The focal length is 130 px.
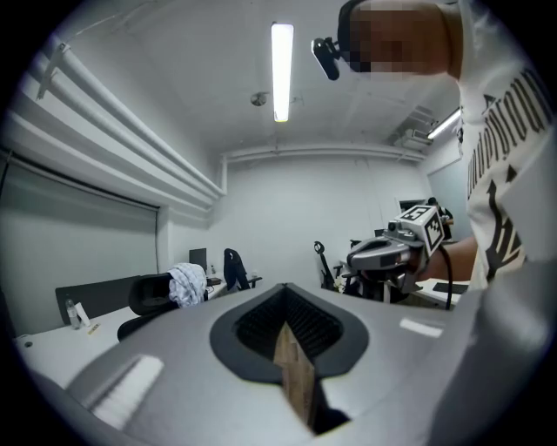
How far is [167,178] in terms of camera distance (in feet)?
4.131

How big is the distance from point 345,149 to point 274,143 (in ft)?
4.656

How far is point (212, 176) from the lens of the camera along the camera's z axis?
8.100 ft

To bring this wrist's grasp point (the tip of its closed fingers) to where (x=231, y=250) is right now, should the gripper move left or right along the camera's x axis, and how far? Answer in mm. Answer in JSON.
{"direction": "left", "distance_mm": 613}

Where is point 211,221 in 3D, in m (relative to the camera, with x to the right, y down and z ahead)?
(-1.319, 0.002, 2.393)

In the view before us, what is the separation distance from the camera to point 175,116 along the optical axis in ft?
4.096

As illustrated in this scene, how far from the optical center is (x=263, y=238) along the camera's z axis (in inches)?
91.82

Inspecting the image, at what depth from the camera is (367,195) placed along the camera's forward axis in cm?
241.0

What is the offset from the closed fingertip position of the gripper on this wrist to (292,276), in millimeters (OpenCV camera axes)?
(226, 923, 2110)

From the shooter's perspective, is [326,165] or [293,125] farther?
[326,165]

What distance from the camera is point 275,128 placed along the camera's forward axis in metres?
2.175

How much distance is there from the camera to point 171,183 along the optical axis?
131.9 centimetres

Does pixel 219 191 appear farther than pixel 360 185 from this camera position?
No

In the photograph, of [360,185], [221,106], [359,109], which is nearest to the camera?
[221,106]

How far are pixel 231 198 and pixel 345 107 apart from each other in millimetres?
2700

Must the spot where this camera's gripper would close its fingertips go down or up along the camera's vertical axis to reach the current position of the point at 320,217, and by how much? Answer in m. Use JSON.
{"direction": "up", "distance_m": 0.132}

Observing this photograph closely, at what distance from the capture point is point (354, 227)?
7.595 ft

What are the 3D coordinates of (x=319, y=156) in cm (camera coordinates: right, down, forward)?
(85.1, -138.5, 255.6)

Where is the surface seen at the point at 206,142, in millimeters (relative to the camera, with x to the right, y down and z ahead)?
(-1448, -1574, 2182)

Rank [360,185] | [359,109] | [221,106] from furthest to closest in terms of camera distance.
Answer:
[360,185] → [359,109] → [221,106]

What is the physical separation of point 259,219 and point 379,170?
9.521 feet

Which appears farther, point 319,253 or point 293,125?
point 293,125

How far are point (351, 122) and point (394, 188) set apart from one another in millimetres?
1782

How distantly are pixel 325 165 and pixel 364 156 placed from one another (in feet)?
3.538

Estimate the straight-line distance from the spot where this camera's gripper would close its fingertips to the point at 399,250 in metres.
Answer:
0.182

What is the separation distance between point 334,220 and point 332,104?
207.0 cm

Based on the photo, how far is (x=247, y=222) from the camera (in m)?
2.382
